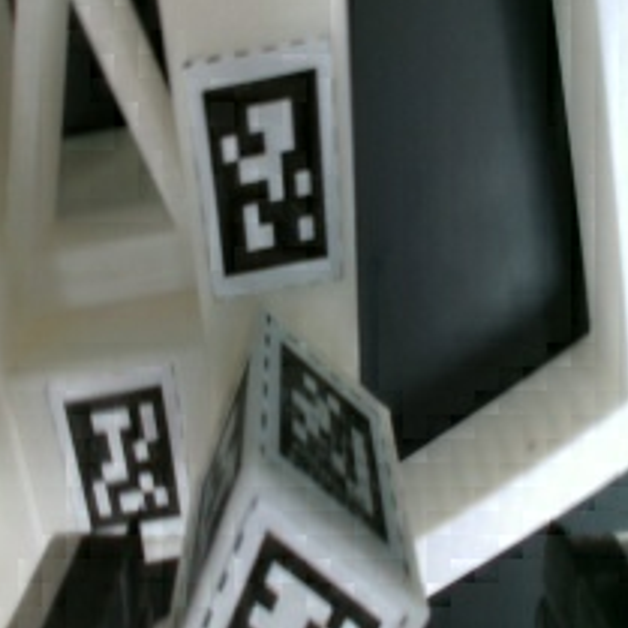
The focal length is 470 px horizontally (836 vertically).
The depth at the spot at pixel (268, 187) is 86 mm.
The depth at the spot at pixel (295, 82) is 81 mm.
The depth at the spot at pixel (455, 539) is 206 mm.
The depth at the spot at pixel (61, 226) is 99 mm.
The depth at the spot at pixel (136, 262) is 98 mm.
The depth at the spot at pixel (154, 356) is 95 mm.
